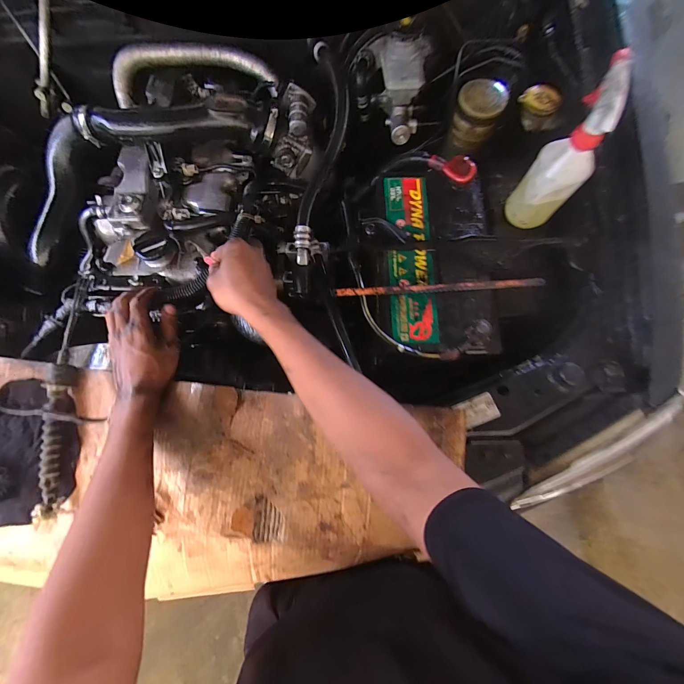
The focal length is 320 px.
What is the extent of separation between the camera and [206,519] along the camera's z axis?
16.91 inches

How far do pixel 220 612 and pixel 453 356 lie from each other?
1.522 m

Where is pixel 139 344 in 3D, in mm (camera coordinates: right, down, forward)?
(-274, 3, 432)

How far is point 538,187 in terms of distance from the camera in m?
0.454

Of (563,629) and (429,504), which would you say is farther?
(429,504)

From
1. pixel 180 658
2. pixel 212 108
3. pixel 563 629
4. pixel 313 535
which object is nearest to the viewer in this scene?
pixel 563 629

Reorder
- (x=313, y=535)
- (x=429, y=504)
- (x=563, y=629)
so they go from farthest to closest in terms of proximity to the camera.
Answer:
(x=313, y=535)
(x=429, y=504)
(x=563, y=629)

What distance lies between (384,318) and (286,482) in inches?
10.55

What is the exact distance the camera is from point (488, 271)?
0.486 meters

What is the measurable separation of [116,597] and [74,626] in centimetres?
3.5

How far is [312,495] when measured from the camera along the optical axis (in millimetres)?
440

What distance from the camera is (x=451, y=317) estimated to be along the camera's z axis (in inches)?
18.24

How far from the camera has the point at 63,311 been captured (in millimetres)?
519

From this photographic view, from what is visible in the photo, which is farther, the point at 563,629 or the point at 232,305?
the point at 232,305

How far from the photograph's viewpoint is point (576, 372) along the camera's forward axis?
1.419 feet

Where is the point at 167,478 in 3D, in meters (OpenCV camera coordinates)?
(-0.238, 0.186, 0.436)

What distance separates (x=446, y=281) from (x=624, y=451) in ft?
1.136

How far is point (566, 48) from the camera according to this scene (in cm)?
52.9

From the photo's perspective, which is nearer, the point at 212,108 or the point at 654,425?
the point at 654,425

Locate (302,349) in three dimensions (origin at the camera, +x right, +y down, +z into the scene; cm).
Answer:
(-4.7, 0.9, 38.0)

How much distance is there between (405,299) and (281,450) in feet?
0.912

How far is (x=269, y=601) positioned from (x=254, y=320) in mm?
473

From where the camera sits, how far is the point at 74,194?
0.628 meters
